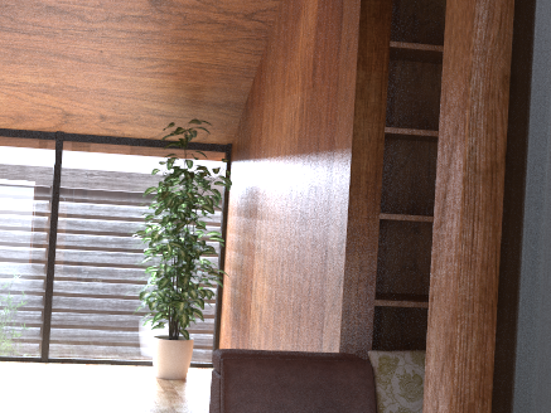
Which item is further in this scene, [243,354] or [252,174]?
[252,174]

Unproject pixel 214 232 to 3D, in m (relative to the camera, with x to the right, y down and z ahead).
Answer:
(-0.40, 0.17, 7.36)

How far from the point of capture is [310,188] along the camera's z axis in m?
5.52

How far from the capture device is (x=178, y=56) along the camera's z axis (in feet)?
22.6

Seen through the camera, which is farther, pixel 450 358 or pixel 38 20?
pixel 38 20

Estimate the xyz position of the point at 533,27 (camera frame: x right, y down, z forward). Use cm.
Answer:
(32, -22, 138)

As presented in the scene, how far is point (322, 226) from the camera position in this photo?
527cm

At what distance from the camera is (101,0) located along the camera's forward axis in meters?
6.39

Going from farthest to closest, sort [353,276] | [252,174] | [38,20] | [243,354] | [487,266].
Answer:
[252,174], [38,20], [353,276], [243,354], [487,266]

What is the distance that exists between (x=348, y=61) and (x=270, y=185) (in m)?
1.60

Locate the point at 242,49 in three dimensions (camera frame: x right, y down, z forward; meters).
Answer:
(-0.20, -0.97, 6.86)

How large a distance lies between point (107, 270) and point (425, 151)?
3016 millimetres

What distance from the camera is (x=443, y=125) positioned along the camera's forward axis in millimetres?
1509

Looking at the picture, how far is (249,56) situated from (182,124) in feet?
2.79

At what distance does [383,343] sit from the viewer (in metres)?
5.34

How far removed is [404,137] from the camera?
5.18 meters

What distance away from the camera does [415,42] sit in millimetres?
5350

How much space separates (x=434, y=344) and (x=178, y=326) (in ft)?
19.6

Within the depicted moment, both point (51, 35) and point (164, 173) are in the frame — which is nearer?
point (51, 35)

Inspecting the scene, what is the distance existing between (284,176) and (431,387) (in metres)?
4.63

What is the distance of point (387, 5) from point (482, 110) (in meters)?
3.54

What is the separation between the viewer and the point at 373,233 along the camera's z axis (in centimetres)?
489

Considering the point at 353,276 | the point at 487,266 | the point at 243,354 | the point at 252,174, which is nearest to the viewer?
the point at 487,266
